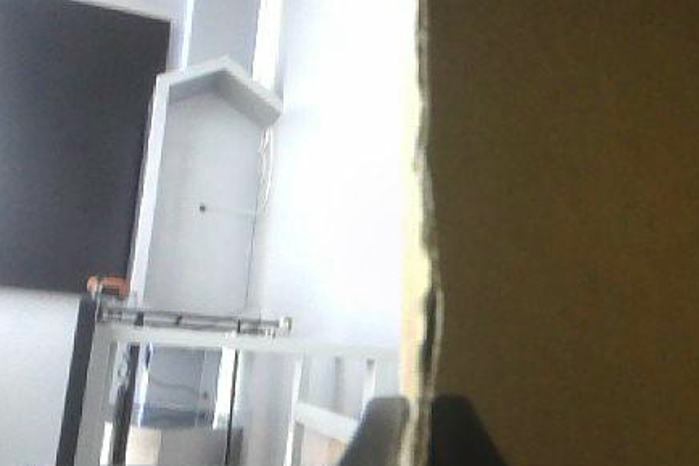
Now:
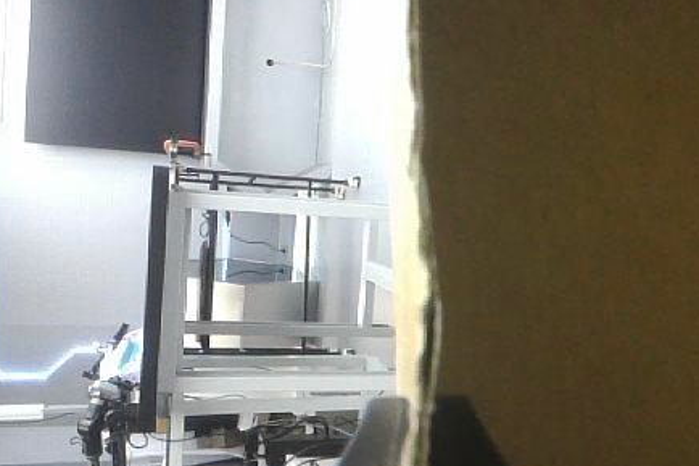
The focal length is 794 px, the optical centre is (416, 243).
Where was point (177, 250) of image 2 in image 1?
[99, 384]
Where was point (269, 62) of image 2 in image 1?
[202, 208]
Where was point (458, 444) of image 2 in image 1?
on the gripper
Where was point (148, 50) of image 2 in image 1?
[79, 190]
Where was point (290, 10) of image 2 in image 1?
[226, 156]
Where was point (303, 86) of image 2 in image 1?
[235, 228]
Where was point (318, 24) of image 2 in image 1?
[253, 170]
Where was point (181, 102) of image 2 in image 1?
[108, 241]
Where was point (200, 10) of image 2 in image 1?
[136, 153]
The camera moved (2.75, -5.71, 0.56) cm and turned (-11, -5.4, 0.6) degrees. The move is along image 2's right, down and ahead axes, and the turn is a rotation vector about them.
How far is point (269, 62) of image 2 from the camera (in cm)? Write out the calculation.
Match in image 1: (202, 208)
Lens distortion: small
Corrected for the turn = (202, 208) rotated by (11, 5.4, -0.6) degrees = (275, 56)
Shift in x = 275 - 269 = 6 px, too small to triangulate
Estimated depth ≈ 416.7 cm
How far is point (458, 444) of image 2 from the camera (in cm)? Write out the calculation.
Match in image 1: it moves with the camera, so can't triangulate
Estimated depth ≈ 9.9 cm
